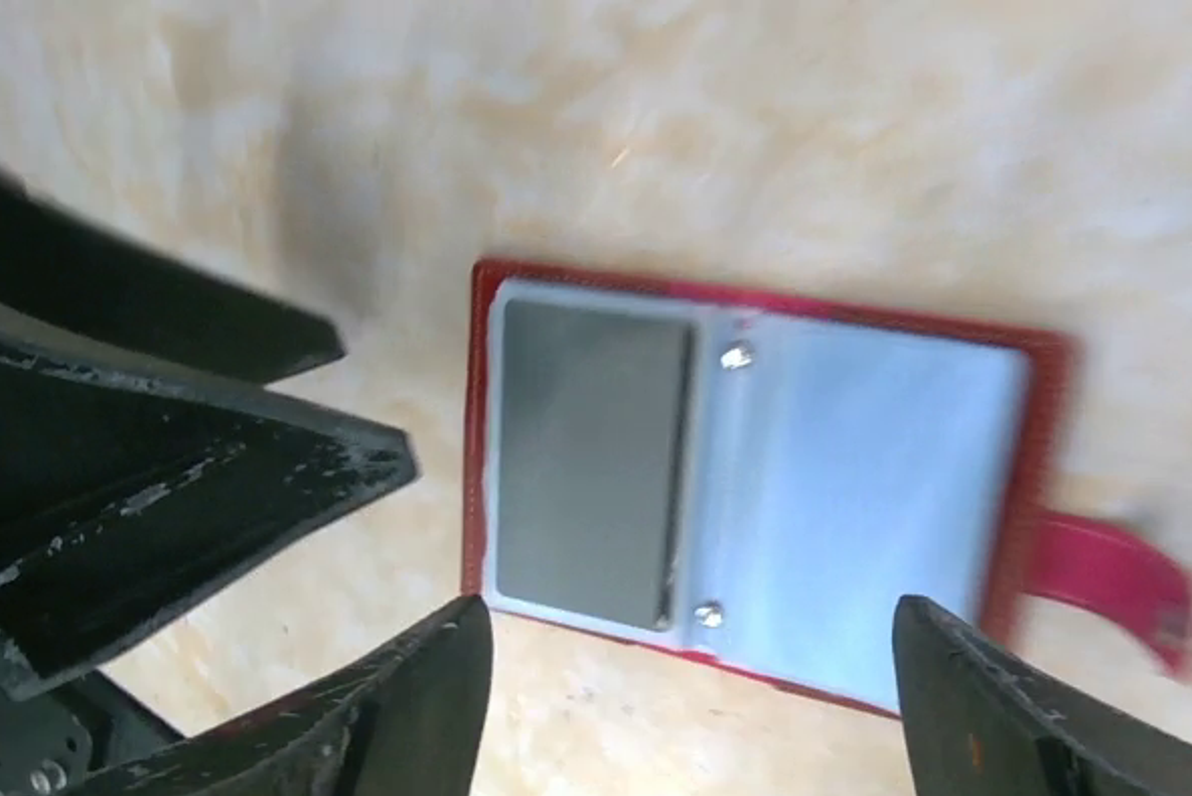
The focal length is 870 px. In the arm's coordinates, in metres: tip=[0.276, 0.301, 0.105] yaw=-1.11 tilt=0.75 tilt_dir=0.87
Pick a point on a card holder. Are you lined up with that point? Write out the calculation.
Card holder: at (760, 458)
Going straight down, the gripper lands at: (802, 517)
Offset right in the picture ≈ -0.012 m
Offset up in the picture ≈ 0.015 m
Picture right, in the arm's axes = (cos(yaw), sin(yaw)) = (cos(-1.11), sin(-1.11)) = (0.445, -0.896)
Picture up, in the arm's axes = (-sin(yaw), cos(yaw)) = (0.896, 0.445)
Move = offset right × picture right + offset up × picture up = -0.012 × (0.445, -0.896) + 0.015 × (0.896, 0.445) = (0.008, 0.017) m
Target = tip + move = (0.276, 0.301) + (0.008, 0.017) = (0.284, 0.318) m
Distance to move = √(0.008² + 0.017²) = 0.019 m
Lined up (within 0.02 m)? 0.019 < 0.02, so yes
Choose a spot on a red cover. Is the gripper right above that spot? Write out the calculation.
Red cover: at (1068, 559)
Going straight down, the gripper lands at: (802, 517)
Offset right in the picture ≈ 0.063 m
Offset up in the picture ≈ -0.006 m
Picture right, in the arm's axes = (cos(yaw), sin(yaw)) = (cos(-1.11), sin(-1.11)) = (0.445, -0.896)
Picture up, in the arm's axes = (-sin(yaw), cos(yaw)) = (0.896, 0.445)
Move = offset right × picture right + offset up × picture up = 0.063 × (0.445, -0.896) + (-0.006) × (0.896, 0.445) = (0.023, -0.059) m
Target = tip + move = (0.276, 0.301) + (0.023, -0.059) = (0.299, 0.242) m
Distance to move = √(0.023² + (-0.059)²) = 0.063 m
Lined up (within 0.02 m)? 0.063 ≥ 0.02, so no
